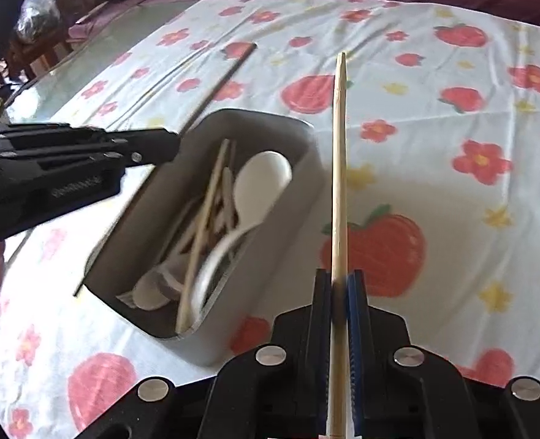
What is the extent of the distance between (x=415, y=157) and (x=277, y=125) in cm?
13.0

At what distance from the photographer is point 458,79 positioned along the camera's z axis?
382 mm

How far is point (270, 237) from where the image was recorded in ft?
0.884

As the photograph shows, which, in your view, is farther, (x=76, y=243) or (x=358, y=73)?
(x=358, y=73)

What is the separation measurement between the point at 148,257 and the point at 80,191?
0.614 ft

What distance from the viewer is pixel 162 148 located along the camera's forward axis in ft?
0.725

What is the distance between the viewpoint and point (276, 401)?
0.250 ft

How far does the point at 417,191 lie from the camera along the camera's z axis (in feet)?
0.994

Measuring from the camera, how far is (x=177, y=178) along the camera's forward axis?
33.9cm

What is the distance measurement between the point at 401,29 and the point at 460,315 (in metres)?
0.432

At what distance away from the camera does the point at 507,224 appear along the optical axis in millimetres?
259

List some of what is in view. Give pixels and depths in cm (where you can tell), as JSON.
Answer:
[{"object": "pale chopstick", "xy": [339, 168]}, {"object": "bin", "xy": [254, 266], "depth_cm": 26.2}]

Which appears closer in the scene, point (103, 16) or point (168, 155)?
point (168, 155)

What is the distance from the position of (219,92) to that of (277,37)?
0.503ft

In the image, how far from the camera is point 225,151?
357mm

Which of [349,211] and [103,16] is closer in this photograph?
[349,211]

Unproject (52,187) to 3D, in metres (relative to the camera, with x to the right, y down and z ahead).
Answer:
(-0.087, -0.010, 0.131)

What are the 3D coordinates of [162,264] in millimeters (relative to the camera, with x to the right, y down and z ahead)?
(-87, 37, 295)
